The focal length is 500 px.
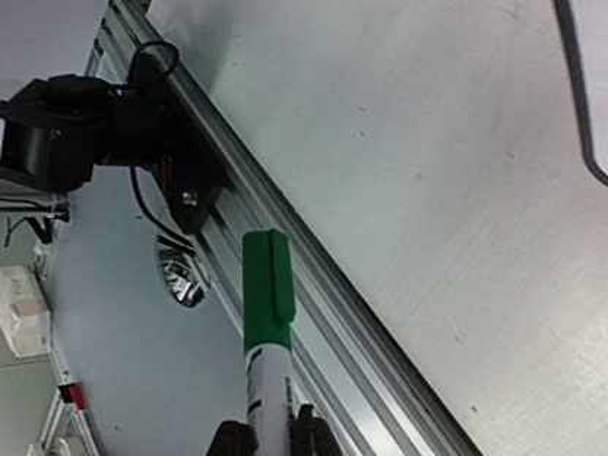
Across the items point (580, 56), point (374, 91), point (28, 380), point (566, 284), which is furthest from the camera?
point (28, 380)

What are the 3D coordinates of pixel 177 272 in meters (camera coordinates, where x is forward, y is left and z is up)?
(0.453, 0.116, -0.042)

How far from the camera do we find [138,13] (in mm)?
498

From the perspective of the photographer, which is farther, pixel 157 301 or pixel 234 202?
pixel 157 301

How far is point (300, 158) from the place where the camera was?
0.346m

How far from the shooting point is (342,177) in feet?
1.051

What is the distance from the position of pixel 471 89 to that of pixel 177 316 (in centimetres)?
34.0

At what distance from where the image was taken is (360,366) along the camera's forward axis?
304 millimetres

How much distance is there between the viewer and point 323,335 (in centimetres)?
32.5

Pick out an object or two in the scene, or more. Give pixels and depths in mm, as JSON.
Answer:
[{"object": "green marker", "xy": [268, 320], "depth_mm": 112}]

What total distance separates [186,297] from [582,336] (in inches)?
13.12

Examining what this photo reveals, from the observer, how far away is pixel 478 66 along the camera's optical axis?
0.249 meters

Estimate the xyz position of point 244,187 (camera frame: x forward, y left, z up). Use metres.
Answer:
(0.375, 0.044, 0.030)

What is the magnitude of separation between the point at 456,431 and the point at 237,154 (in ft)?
0.837

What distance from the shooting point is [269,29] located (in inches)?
14.24

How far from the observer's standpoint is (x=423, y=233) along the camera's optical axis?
0.280 meters

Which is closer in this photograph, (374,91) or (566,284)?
(566,284)

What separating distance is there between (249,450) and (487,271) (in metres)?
0.199
